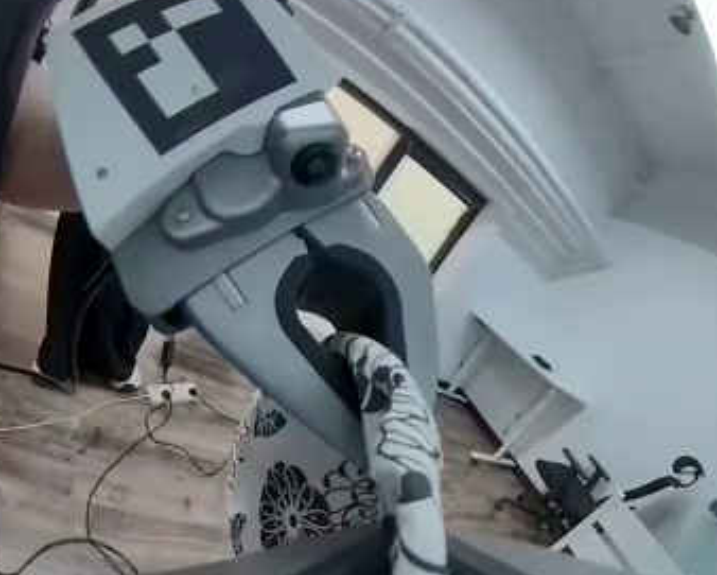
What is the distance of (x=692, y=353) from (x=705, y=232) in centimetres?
112.9

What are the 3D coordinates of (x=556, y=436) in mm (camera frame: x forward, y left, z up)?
(2109, -1634, -1182)

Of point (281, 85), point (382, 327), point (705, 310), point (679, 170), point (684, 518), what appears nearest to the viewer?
point (281, 85)

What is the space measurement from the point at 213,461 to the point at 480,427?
8.645ft

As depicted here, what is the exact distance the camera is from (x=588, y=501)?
1328mm

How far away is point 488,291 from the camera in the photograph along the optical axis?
290.1 centimetres

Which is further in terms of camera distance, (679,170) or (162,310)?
(679,170)

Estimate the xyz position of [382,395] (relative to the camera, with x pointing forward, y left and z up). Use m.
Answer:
(0.102, -0.008, -0.036)

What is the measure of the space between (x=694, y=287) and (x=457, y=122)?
2.23 m

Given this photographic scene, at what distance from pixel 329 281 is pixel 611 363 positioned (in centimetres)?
281.2

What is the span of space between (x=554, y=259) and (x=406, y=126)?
1.95 meters

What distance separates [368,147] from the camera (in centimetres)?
259.4

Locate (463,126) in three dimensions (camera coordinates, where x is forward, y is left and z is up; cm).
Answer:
(230.4, -73.8, 124.6)

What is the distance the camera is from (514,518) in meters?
1.66

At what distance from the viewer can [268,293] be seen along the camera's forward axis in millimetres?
128

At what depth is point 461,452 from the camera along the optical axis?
2.20m

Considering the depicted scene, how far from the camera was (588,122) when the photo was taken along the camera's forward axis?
91.51 inches

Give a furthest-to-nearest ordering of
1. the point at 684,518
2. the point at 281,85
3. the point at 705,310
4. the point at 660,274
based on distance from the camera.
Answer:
the point at 660,274
the point at 705,310
the point at 684,518
the point at 281,85

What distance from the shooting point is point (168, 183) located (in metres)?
0.11

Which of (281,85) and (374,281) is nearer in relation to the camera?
(281,85)

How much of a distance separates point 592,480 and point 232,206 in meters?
2.64

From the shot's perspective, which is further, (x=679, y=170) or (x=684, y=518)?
(x=679, y=170)

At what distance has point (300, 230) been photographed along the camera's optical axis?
14.2cm
